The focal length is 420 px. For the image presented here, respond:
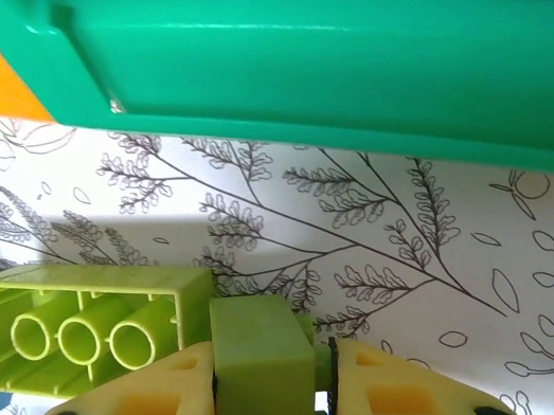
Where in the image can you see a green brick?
(257,342)

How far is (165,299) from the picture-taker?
0.107m

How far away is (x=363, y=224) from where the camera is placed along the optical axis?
0.105 meters

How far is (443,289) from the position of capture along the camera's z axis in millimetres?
102

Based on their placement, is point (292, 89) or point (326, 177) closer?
point (292, 89)

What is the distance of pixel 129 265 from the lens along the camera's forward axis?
4.86 inches

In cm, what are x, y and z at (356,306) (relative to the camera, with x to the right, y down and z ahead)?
(2.1, 2.6, 10.8)

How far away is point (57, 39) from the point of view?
0.063 meters

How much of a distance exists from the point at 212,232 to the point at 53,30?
6.5 centimetres

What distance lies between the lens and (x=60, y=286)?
106mm

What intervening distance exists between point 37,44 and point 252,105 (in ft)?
0.117

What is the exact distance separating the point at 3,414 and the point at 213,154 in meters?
0.126

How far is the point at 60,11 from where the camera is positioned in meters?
0.061

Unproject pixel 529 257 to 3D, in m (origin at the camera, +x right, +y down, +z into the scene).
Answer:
(0.058, 0.012, 0.096)

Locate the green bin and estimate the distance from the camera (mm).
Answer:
(351, 69), 60 mm

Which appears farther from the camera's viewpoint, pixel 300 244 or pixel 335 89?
pixel 300 244

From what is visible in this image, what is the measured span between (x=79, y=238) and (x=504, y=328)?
0.121 m

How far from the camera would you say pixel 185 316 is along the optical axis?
0.100m

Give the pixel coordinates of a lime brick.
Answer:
(87, 324)
